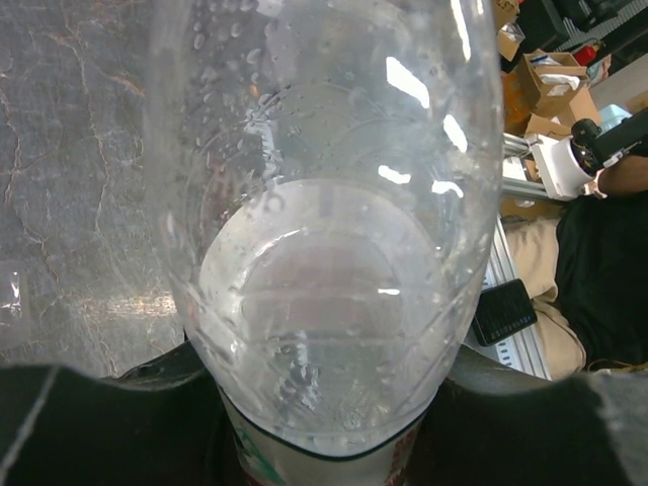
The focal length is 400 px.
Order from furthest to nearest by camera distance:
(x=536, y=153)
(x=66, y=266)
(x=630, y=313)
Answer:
(x=536, y=153) > (x=630, y=313) > (x=66, y=266)

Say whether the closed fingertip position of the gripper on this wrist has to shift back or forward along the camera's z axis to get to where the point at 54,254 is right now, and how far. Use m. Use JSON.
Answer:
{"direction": "forward", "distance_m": 0.197}

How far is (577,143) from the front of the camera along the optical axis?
31.90 inches

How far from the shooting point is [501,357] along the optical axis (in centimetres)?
62.8

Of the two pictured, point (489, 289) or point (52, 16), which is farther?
point (489, 289)

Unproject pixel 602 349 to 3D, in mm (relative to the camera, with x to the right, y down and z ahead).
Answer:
(563, 218, 810)

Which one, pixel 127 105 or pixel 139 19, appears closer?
pixel 127 105

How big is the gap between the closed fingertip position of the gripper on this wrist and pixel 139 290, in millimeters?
288

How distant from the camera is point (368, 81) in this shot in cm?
7.1

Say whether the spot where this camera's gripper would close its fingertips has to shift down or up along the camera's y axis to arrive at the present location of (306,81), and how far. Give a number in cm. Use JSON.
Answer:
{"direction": "up", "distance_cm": 4.8}

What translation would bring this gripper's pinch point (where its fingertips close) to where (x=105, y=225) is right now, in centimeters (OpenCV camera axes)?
(-21.3, -3.8, 22.9)

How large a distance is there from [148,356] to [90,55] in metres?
0.332

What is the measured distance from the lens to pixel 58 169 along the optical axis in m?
0.372

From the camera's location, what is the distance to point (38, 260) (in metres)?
0.339

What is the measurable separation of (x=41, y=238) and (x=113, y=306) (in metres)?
0.085

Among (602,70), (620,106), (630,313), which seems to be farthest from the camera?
(602,70)

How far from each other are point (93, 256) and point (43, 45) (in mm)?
235

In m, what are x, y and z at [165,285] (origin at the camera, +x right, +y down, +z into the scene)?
(-0.162, 0.040, 0.388)

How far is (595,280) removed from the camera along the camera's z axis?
2.655ft

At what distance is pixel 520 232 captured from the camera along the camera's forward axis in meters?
0.830

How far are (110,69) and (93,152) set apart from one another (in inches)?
4.35

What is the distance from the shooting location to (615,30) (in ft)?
7.935

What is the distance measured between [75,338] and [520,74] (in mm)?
2569

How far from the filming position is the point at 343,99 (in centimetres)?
7.0

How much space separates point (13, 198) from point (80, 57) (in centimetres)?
18.0

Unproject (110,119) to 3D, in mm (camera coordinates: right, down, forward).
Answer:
(-233, -132, 417)
